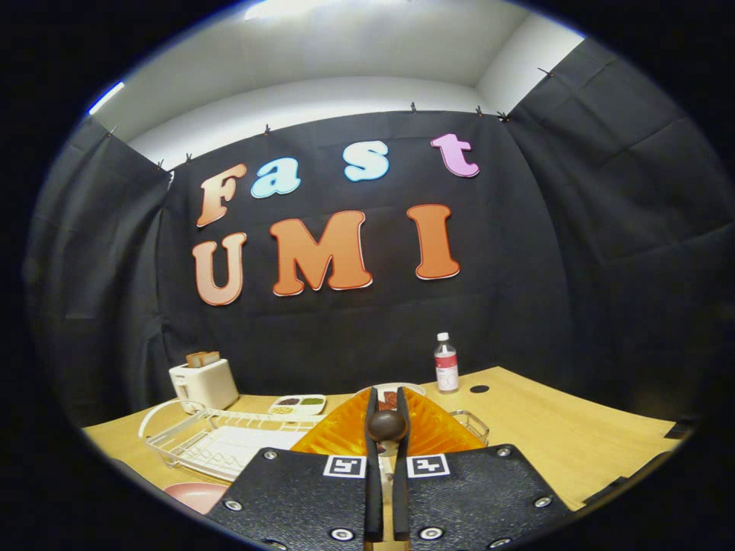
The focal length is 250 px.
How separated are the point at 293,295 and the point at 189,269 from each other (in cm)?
52.5

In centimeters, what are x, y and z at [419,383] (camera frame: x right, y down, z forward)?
(17.2, 41.7, 75.6)

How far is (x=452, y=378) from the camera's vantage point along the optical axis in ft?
1.86

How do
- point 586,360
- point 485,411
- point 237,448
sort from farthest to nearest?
point 586,360 > point 485,411 > point 237,448

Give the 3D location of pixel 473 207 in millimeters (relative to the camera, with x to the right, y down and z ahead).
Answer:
(395, -302, 857)

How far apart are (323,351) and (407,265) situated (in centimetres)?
43.8

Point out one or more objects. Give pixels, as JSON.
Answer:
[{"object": "pink plate", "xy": [197, 495]}]

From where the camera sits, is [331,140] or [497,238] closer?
[497,238]

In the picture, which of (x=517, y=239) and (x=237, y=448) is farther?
(x=517, y=239)

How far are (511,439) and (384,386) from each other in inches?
17.39

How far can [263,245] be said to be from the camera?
2.857ft

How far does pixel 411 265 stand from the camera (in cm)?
83.1

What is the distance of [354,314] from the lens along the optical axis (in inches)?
32.01

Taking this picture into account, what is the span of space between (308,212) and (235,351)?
2.155 ft

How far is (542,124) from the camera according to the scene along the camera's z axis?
69.1 centimetres

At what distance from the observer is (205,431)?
0.36 m

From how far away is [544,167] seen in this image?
75.0 centimetres

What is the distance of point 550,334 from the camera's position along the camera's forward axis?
711mm
